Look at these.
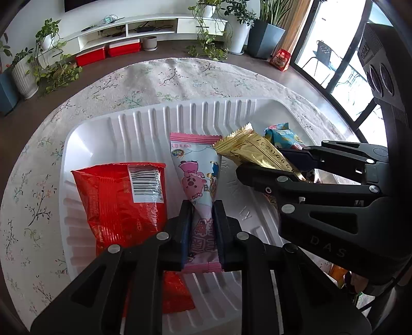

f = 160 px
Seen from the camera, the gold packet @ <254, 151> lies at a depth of 125 mm.
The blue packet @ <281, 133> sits 143 mm from the camera.
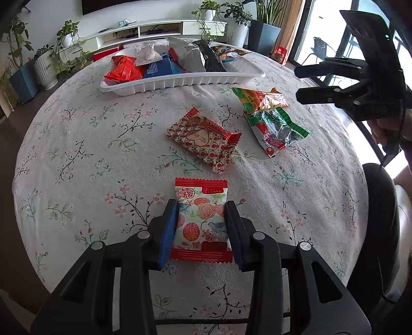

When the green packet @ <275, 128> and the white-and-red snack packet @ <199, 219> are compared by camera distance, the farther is the green packet.
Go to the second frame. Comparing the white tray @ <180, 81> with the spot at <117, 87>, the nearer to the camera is the spot at <117, 87>.
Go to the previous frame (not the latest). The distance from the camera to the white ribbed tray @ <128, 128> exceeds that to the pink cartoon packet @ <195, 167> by 33 mm.
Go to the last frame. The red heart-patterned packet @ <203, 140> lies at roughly 151 mm from the camera.
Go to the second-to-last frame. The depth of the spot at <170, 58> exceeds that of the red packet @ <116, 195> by 181 mm.
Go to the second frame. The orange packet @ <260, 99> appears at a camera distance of 183 mm.
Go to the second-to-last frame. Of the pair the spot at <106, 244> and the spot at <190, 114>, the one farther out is the spot at <190, 114>.
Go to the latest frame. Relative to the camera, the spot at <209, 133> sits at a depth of 153 mm.
